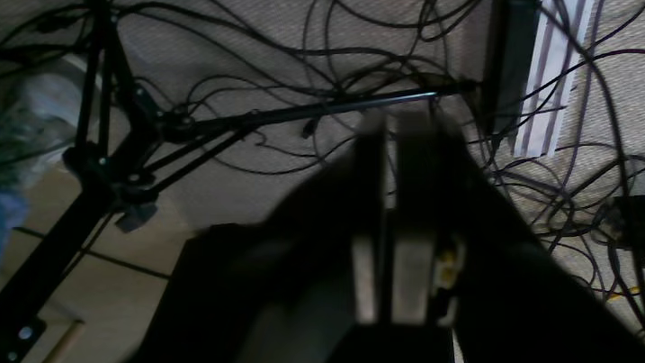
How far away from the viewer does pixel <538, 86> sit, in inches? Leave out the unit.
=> 26.3
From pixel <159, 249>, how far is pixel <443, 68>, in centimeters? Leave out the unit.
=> 71.3
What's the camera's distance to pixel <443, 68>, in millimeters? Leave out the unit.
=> 713
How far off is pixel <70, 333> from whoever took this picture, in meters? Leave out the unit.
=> 1.310
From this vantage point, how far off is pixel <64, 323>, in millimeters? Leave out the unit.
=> 1296
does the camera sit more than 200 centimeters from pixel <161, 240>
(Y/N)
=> N
